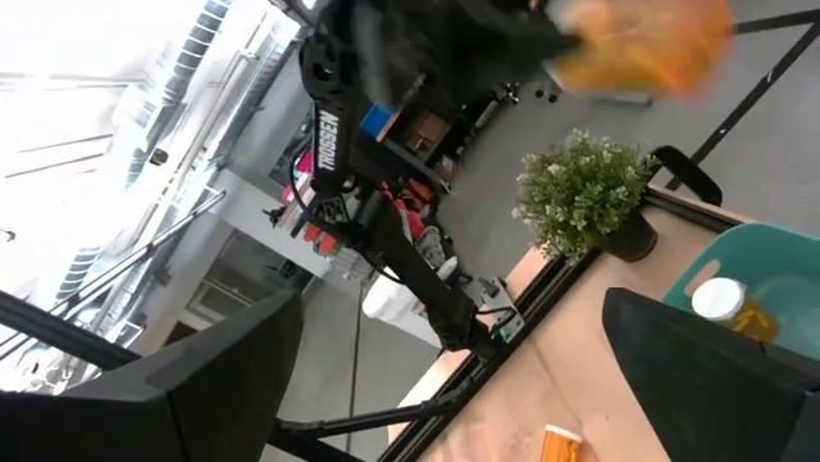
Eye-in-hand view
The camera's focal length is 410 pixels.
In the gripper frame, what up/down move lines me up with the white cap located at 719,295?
down: 143mm
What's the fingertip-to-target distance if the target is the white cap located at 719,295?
~418mm
